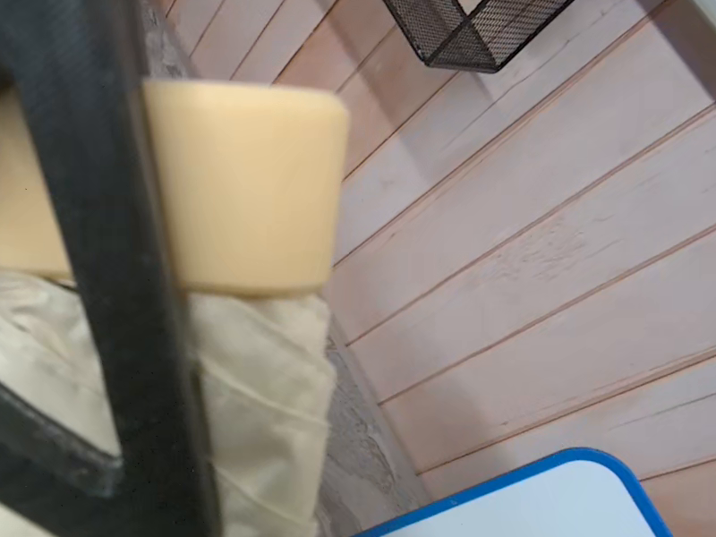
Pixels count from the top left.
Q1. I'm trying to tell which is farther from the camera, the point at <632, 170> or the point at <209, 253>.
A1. Of the two, the point at <632, 170> and the point at <209, 253>, the farther is the point at <632, 170>.

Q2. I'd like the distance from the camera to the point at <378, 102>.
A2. The camera sees the point at <378, 102> at a depth of 69.3 cm.

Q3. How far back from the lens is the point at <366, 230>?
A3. Measured from the camera, the point at <366, 230> is 70.8 cm away.

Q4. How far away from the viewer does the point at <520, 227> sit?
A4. Relative to the camera, the point at <520, 227> sits at a depth of 62.7 cm.

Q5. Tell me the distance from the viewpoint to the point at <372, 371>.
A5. Looking through the camera, the point at <372, 371> is about 71.6 cm away.

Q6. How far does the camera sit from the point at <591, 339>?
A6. The camera sees the point at <591, 339> at a depth of 60.2 cm.

